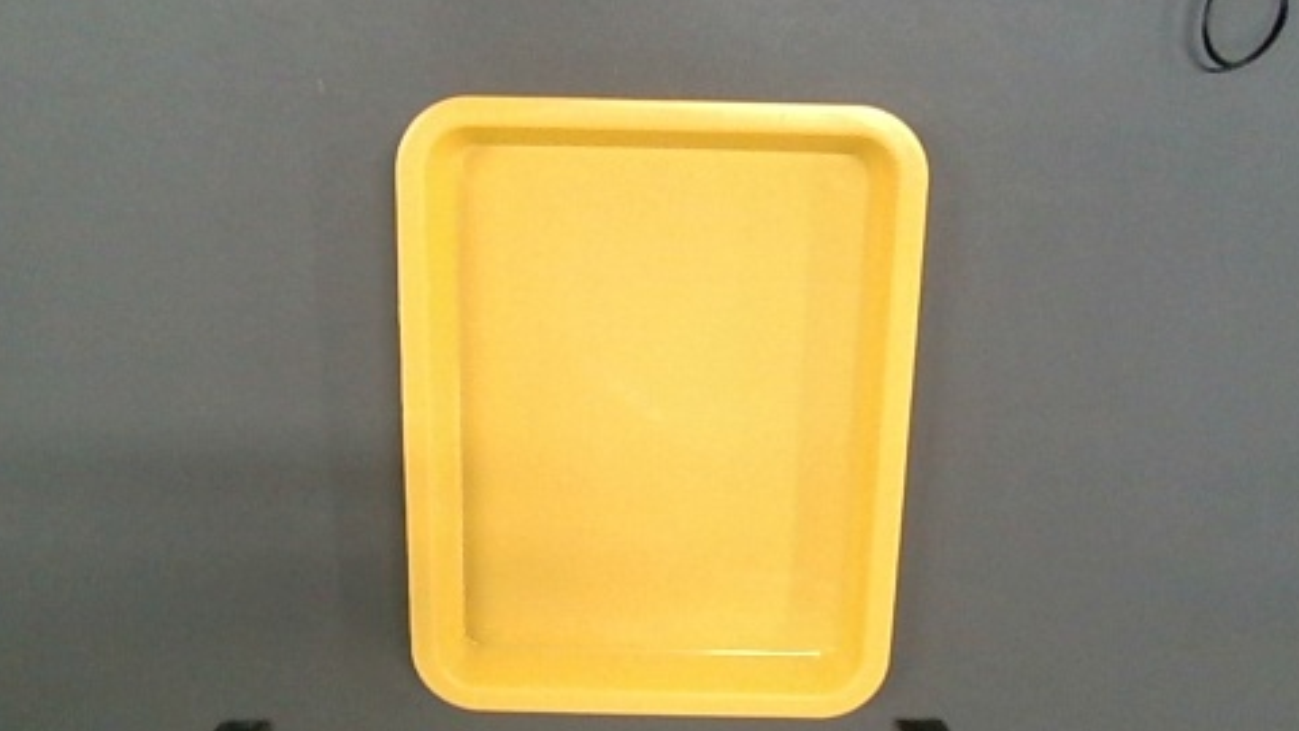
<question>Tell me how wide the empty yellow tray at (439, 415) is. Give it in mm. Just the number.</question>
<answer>265</answer>
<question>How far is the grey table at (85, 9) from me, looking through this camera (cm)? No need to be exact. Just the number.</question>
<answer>53</answer>
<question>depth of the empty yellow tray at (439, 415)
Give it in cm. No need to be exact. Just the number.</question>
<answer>56</answer>
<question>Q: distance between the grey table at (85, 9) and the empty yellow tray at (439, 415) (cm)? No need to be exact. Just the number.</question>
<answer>28</answer>
